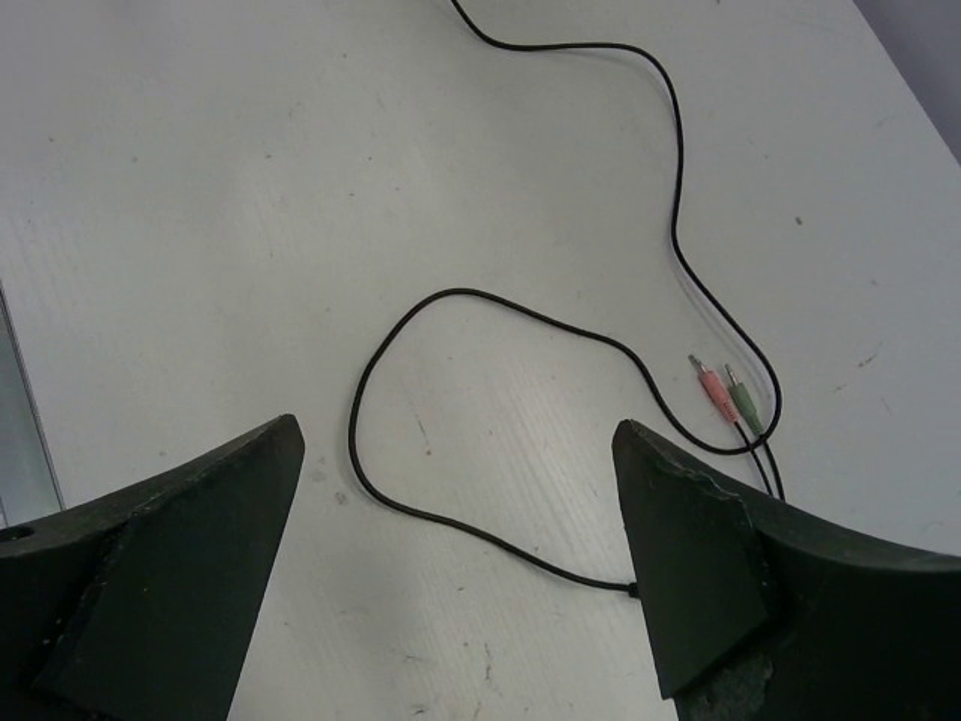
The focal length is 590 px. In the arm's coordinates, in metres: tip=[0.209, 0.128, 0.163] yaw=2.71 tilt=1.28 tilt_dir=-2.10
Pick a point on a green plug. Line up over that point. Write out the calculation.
Green plug: at (739, 391)
Spot straight below the gripper: (369, 510)
Gap right in the picture ≈ 0.217 m
Gap up in the picture ≈ 0.081 m
Picture right, in the arm's axes = (cos(yaw), sin(yaw)) = (cos(2.71), sin(2.71)) = (-0.908, 0.418)
Picture up, in the arm's axes = (-sin(yaw), cos(yaw)) = (-0.418, -0.908)
Move = gap right * picture right + gap up * picture up = 0.217 * (-0.908, 0.418) + 0.081 * (-0.418, -0.908) = (-0.231, 0.017) m
Target = tip + move = (0.209, 0.128) + (-0.231, 0.017) = (-0.022, 0.145) m
Length of the move = sqrt((-0.231)^2 + 0.017^2) = 0.232 m
Lined up before the move (within 0.02 m)? 0.232 >= 0.02, so no
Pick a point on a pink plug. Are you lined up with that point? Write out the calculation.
Pink plug: at (709, 379)
Spot straight below the gripper: (369, 510)
Gap right in the picture ≈ 0.195 m
Gap up in the picture ≈ 0.086 m
Picture right, in the arm's axes = (cos(yaw), sin(yaw)) = (cos(2.71), sin(2.71)) = (-0.908, 0.418)
Picture up, in the arm's axes = (-sin(yaw), cos(yaw)) = (-0.418, -0.908)
Move = gap right * picture right + gap up * picture up = 0.195 * (-0.908, 0.418) + 0.086 * (-0.418, -0.908) = (-0.213, 0.003) m
Target = tip + move = (0.209, 0.128) + (-0.213, 0.003) = (-0.004, 0.131) m
Length of the move = sqrt((-0.213)^2 + 0.003^2) = 0.213 m
Lined up (within 0.02 m)? 0.213 >= 0.02, so no
